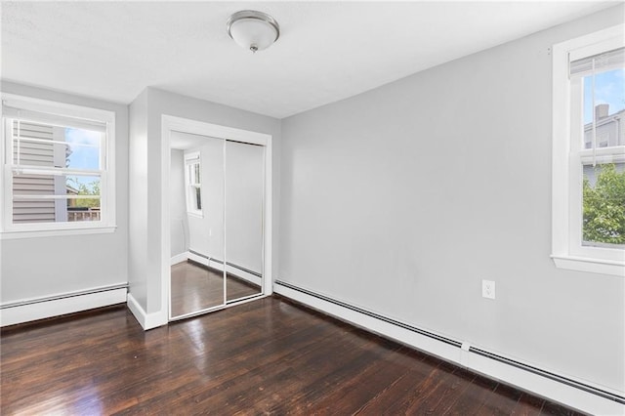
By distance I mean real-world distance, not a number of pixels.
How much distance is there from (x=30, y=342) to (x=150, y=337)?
1019 millimetres

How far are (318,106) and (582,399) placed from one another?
10.9ft

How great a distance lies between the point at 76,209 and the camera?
132 inches

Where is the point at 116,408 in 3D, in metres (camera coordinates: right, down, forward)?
(-1.22, 1.25, 1.84)

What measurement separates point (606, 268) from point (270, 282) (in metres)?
3.30

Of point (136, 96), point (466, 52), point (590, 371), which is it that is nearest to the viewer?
point (590, 371)

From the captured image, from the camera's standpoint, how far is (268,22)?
1810mm

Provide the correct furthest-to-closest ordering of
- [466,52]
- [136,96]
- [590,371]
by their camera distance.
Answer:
[136,96] > [466,52] > [590,371]

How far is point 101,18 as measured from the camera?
181 cm

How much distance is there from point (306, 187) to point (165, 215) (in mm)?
1628

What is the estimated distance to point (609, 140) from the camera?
180cm

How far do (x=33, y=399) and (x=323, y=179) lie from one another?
296 cm

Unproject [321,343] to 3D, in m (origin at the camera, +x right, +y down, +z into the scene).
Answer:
(0.08, 1.24, 2.70)

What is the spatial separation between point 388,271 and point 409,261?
0.86 feet

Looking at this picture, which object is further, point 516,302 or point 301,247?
point 301,247

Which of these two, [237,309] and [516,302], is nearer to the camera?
[516,302]

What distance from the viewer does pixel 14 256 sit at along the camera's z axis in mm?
2979

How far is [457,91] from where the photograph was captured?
234cm

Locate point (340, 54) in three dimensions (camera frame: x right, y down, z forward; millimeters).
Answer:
(214, -1182, 2264)

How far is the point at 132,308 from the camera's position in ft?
11.0

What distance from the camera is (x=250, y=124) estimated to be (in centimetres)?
374

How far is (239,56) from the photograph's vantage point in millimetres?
2318

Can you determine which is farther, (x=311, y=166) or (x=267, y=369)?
(x=311, y=166)
